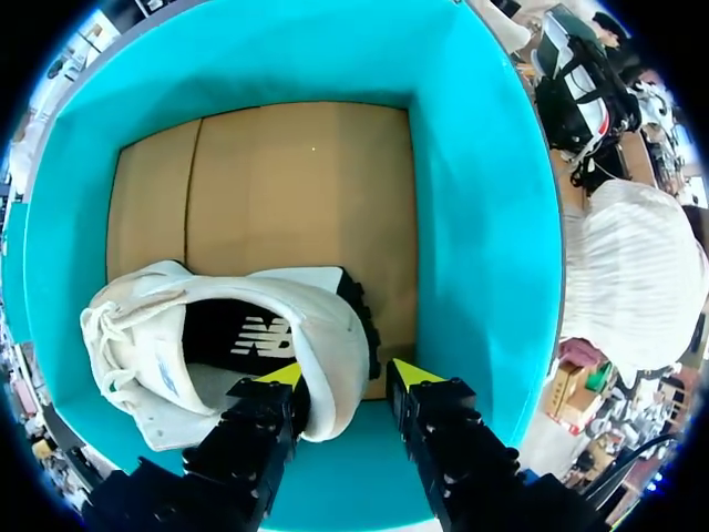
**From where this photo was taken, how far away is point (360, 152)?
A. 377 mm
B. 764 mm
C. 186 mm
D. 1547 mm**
C

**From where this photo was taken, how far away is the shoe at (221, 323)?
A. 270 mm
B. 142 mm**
B

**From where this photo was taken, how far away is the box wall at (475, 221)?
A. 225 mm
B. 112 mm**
B

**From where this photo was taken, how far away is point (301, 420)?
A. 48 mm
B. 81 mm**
B

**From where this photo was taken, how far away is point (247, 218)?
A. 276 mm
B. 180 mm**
B

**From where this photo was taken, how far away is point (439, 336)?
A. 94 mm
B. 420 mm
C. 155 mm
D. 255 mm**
C

